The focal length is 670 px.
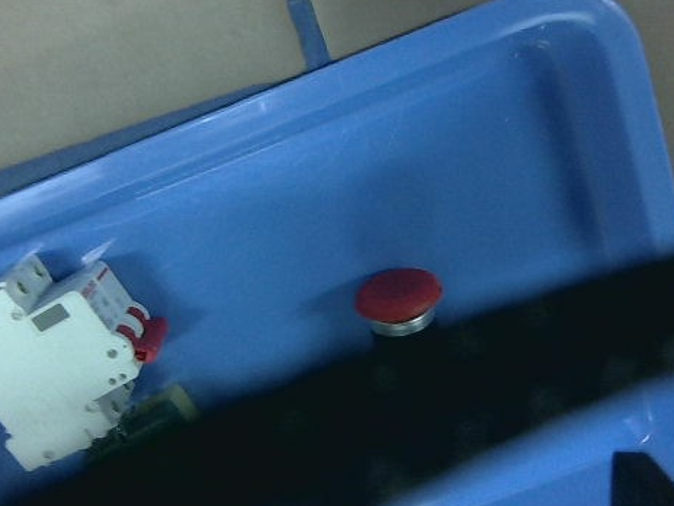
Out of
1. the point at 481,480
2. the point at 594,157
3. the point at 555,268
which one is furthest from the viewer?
the point at 481,480

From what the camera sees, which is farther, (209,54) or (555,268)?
(555,268)

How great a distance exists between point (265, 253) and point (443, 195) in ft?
0.279

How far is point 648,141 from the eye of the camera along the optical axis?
270 millimetres

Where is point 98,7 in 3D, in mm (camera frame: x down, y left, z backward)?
(-98, 96, -269)

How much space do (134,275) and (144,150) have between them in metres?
0.068

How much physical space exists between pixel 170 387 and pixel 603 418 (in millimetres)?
218

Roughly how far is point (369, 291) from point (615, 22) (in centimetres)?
14.8

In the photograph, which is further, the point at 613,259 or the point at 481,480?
the point at 481,480

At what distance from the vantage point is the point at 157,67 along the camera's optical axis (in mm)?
277

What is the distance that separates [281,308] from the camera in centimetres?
31.5

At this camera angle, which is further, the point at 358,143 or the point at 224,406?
the point at 224,406

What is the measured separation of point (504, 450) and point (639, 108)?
18.4 cm

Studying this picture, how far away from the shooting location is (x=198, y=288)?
1.012 feet

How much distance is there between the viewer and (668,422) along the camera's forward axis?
0.338 metres

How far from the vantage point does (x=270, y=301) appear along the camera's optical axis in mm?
313

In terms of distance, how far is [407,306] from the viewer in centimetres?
28.7

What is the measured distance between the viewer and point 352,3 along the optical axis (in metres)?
0.274

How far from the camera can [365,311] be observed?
0.292m

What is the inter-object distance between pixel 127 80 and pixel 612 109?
0.656 feet

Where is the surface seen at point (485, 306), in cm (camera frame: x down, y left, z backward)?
(2.5, -7.1, -32.2)

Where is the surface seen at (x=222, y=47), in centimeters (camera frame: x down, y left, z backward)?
(-8.5, 4.7, -27.7)

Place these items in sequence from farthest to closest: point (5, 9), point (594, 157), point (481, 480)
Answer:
1. point (481, 480)
2. point (594, 157)
3. point (5, 9)
